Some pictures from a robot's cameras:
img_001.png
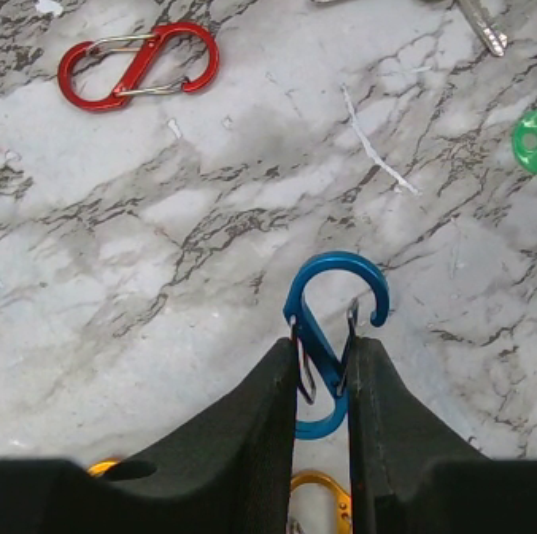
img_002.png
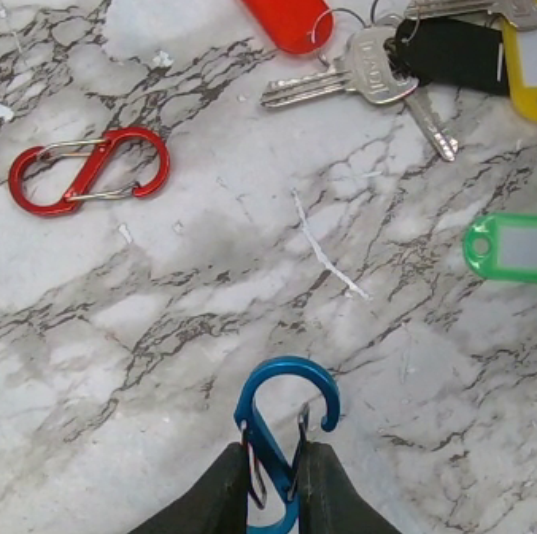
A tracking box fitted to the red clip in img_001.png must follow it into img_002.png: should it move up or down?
down
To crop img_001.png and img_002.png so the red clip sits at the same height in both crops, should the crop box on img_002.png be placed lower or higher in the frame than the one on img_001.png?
lower
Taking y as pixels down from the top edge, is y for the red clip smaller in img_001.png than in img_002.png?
yes
